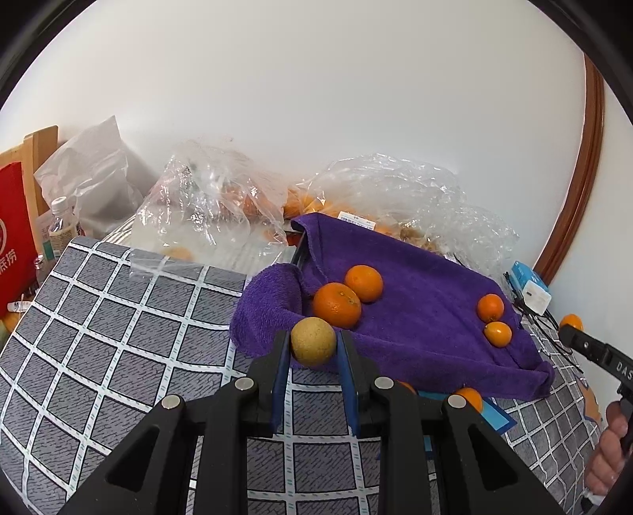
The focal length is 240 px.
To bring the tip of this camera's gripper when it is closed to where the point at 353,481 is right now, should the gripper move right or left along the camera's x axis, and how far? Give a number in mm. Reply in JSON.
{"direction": "right", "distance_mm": 24}

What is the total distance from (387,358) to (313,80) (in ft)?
1.42

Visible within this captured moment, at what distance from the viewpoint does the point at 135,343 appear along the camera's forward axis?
0.14 m

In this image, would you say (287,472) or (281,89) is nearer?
(287,472)

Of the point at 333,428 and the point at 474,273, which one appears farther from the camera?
the point at 474,273

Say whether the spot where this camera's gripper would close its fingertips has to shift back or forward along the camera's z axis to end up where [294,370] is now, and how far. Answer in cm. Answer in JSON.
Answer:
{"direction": "forward", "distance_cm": 3.5}

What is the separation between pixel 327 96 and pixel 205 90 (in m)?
0.23

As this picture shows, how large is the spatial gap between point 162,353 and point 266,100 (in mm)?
416

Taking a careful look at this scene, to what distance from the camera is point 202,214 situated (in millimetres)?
245

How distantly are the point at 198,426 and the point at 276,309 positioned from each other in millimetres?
97

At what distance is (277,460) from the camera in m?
0.11

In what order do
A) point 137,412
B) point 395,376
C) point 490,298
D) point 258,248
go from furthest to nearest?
point 490,298 > point 258,248 > point 395,376 > point 137,412

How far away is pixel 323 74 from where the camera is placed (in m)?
0.32

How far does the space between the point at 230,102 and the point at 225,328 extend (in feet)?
1.31

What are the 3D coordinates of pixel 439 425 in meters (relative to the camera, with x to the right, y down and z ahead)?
(0.041, 0.049, 0.061)

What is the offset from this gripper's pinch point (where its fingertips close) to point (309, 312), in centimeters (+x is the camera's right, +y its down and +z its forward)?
(-0.2, -0.4, 7.0)

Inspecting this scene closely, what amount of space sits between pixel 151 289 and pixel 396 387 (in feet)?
0.65

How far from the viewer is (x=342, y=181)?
0.36 meters

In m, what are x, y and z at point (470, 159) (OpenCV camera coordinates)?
(0.323, -0.237, 0.381)

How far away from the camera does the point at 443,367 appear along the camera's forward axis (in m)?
0.16

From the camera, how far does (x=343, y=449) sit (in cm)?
12.3

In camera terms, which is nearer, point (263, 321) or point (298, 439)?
point (298, 439)

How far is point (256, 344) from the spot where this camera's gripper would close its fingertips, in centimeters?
4.9

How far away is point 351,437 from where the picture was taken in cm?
13.1

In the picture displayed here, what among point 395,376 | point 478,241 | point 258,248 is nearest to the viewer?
point 395,376

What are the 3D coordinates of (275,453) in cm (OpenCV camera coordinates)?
(-2.2, 10.3, 11.2)

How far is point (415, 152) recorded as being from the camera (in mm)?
387
